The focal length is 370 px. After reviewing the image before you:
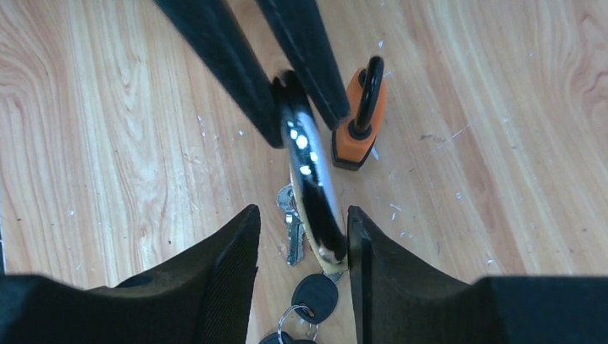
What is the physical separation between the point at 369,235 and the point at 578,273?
0.167 meters

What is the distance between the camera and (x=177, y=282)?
0.074 m

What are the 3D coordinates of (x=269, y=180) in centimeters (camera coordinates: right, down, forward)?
(-1.9, 0.5, 20.8)

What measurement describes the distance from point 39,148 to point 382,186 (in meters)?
0.198

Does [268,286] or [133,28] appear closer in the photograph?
[268,286]

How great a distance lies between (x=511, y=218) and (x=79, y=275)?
24.0cm

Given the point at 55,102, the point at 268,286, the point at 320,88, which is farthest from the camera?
the point at 55,102

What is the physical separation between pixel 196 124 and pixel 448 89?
15.3cm

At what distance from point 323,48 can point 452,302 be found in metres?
0.048

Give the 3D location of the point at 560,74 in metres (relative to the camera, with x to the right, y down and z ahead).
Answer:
(0.162, -0.062, 0.220)

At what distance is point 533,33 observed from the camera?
0.226m

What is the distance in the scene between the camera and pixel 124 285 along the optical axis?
0.228ft

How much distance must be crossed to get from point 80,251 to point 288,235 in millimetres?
113

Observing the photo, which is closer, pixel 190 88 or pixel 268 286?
pixel 268 286

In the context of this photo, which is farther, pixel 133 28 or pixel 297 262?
pixel 133 28

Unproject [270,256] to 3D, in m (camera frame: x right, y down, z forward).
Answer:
(-0.018, 0.046, 0.200)

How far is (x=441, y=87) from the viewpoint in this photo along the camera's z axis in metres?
0.219

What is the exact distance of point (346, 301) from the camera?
0.196m

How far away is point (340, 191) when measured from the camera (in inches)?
8.12

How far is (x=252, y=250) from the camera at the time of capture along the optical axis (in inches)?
4.81

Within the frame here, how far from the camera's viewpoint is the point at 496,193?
0.674ft

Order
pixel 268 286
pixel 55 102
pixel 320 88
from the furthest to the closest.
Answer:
pixel 55 102 → pixel 268 286 → pixel 320 88

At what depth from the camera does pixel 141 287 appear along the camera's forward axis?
0.222ft
